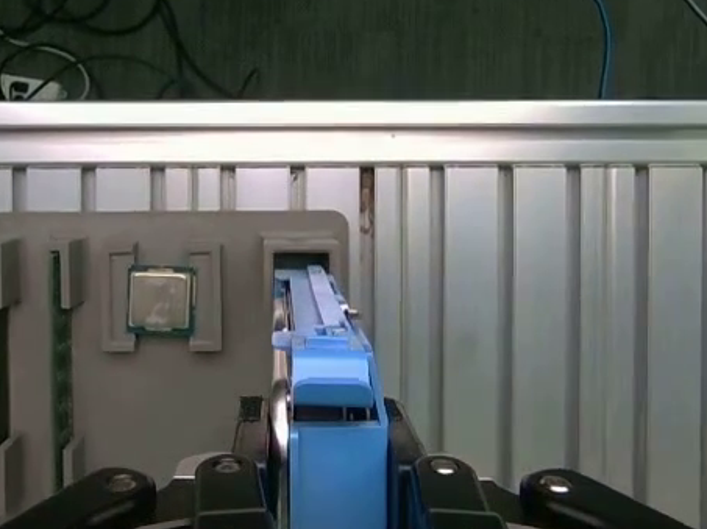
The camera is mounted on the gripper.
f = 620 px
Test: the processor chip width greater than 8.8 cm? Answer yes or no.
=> No
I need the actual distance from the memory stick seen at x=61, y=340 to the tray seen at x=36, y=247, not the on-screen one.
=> 5.4 cm
